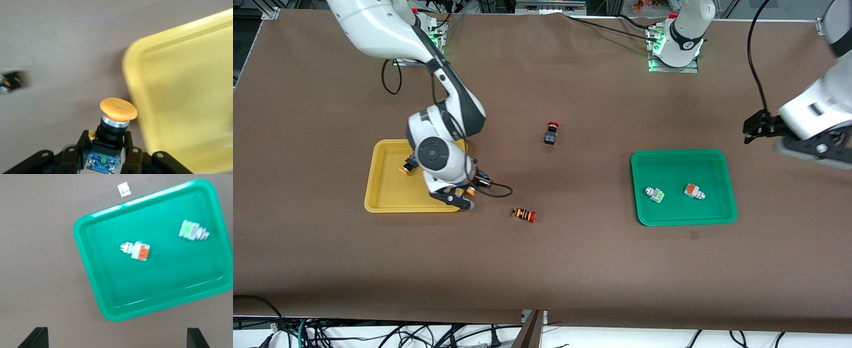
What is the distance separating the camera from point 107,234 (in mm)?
567

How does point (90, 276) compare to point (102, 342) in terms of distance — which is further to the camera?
point (102, 342)

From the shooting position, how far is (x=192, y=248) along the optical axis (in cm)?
54.7

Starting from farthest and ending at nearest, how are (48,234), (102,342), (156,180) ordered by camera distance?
(102,342), (48,234), (156,180)

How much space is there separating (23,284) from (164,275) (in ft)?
1.201

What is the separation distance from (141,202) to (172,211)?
0.079 m

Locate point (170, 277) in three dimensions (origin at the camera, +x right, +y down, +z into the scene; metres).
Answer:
(0.133, 0.039, 0.571)

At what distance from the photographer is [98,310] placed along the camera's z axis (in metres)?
0.623

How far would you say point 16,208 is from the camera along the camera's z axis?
590 mm

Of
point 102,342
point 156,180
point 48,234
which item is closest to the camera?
point 156,180

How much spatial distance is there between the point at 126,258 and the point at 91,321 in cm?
19.6

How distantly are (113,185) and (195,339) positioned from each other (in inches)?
18.53

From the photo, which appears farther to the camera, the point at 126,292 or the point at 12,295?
the point at 12,295

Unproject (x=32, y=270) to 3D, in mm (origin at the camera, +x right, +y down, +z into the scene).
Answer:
(-215, 25, 623)

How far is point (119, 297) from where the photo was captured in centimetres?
60.0

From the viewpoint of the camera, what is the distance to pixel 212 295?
0.542m

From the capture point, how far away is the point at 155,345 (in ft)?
2.047

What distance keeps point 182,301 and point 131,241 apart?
0.186 m

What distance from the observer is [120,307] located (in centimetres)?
59.9

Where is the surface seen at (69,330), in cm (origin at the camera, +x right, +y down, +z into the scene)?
(-12.3, 18.3, 64.7)

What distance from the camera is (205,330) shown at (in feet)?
1.946

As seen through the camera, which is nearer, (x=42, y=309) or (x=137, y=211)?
(x=137, y=211)

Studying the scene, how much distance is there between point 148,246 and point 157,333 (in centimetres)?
23.4
